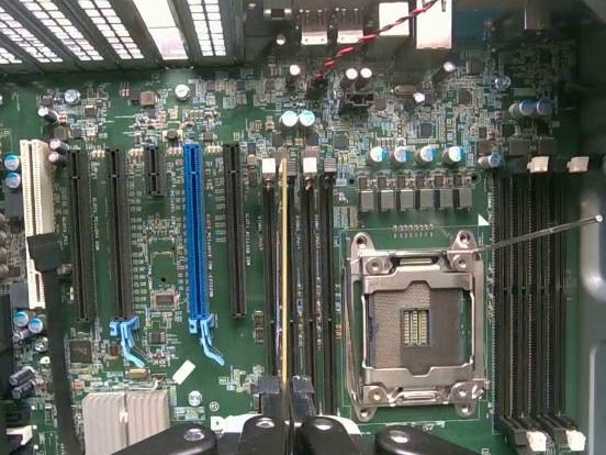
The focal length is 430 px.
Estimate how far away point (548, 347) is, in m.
0.24
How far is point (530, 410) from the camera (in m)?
0.24
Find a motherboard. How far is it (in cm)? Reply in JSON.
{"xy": [204, 197], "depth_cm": 23.2}
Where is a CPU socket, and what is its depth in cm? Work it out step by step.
Pixel: (416, 340)
Edge pixels: (412, 251), (417, 405)
Size in the image = sqrt((417 - 412)**2 + (405 - 251)**2) = 154 px
True size ~ 8.4 cm
Depth = focal length * true size / size in the image = 430 * 8.4 / 154 = 23.5 cm
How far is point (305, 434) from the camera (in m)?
0.11
